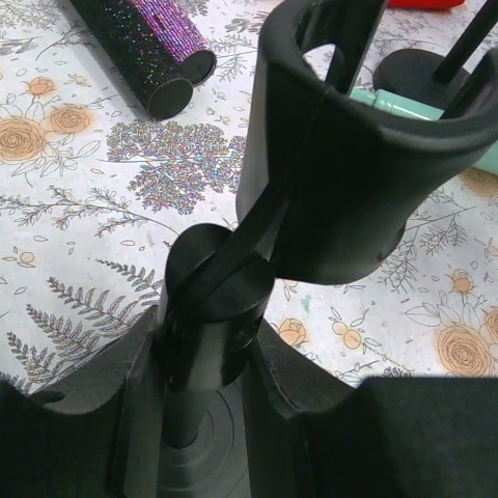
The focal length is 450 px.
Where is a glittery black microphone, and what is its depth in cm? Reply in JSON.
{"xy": [147, 66], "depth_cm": 31.4}
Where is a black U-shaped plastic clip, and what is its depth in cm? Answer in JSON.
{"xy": [367, 160], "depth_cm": 6.4}
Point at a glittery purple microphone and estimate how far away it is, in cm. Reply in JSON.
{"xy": [175, 30], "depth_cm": 34.1}
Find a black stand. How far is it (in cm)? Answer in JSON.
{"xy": [419, 75], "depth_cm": 40.4}
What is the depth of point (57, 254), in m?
0.26
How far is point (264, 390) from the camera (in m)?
0.08
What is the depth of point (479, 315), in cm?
30.1
